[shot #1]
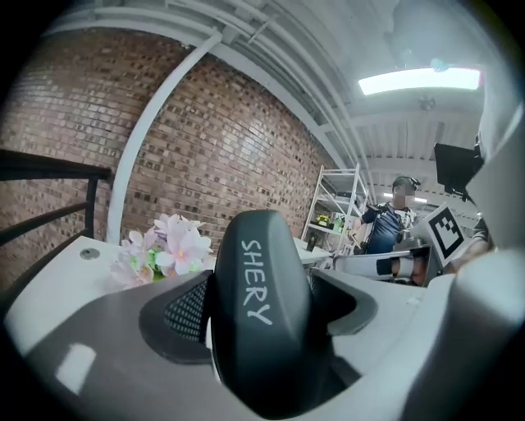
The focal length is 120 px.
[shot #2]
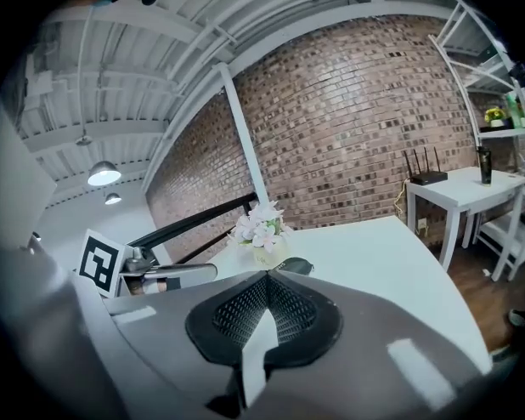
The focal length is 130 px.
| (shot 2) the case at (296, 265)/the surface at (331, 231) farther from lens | the surface at (331, 231) |
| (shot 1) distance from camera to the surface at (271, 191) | 1.41 metres |
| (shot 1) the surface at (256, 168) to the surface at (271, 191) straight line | 0.32 metres |
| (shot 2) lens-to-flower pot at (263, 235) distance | 0.31 metres |
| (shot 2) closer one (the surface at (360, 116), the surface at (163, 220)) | the surface at (360, 116) |
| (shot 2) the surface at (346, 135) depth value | 0.80 metres |
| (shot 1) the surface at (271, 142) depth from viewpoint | 1.29 metres |
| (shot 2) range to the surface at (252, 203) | 1.44 metres |
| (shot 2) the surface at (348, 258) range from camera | 0.30 metres |
